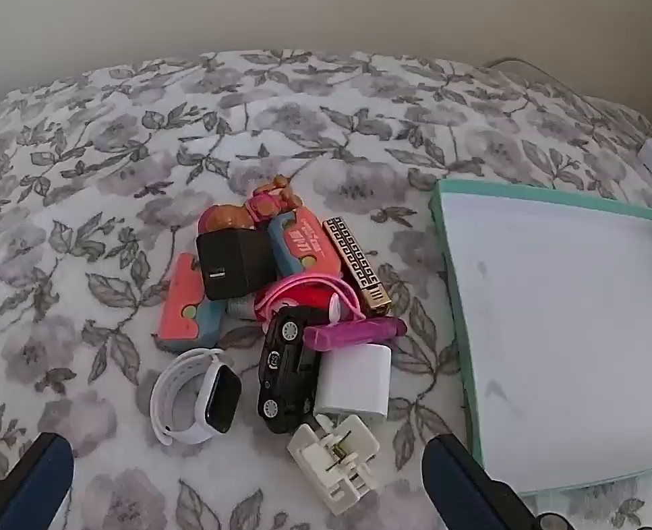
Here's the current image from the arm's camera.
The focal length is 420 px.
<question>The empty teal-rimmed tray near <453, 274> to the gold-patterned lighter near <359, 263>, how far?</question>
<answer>6.6cm</answer>
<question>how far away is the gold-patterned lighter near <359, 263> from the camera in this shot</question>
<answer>28.8cm</answer>
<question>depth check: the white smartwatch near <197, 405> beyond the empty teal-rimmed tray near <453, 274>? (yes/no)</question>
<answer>no</answer>
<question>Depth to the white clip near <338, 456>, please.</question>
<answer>19.1cm</answer>
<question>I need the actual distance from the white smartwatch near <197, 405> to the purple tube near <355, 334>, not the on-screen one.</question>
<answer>9.8cm</answer>
